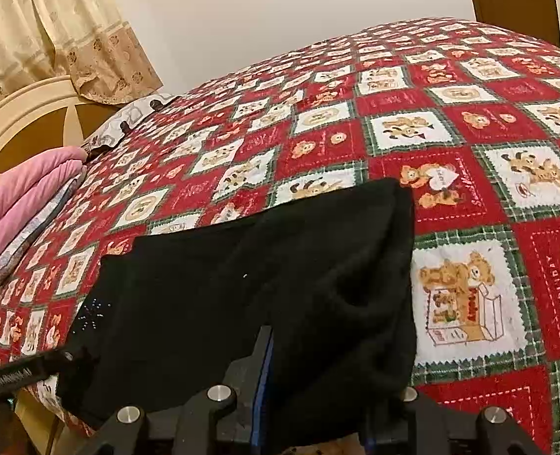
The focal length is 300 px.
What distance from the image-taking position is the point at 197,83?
2.260 metres

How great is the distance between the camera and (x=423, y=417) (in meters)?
0.059

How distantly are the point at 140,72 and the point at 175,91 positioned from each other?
43.6 centimetres

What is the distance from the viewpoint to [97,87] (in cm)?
135.5

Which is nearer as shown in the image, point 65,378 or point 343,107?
point 65,378

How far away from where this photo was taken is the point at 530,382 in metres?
0.101

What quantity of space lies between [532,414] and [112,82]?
203.2 centimetres

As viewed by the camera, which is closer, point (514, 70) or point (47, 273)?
point (514, 70)

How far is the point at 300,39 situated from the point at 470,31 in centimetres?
166.2

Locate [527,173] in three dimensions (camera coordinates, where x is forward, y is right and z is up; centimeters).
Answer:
(18.1, 19.5, 5.0)

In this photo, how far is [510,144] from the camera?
210 mm

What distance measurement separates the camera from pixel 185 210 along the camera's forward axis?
34.6cm

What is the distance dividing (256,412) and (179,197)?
0.349 metres

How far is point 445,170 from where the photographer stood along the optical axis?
21.8cm

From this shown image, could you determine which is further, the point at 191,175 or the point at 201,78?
the point at 201,78

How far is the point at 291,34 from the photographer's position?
1.977 metres

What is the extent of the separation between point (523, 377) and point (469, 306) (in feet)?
0.177

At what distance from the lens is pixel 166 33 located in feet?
6.578

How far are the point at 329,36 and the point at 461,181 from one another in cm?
225.2

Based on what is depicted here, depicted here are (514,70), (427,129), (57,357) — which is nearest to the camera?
(57,357)

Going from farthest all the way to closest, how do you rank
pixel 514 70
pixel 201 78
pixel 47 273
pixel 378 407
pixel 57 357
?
pixel 201 78
pixel 47 273
pixel 514 70
pixel 57 357
pixel 378 407

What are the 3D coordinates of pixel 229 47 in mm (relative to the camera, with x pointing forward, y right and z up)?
(2073, -421, 1426)

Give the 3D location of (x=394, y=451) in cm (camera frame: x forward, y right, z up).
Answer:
(5.6, 2.8, -5.6)
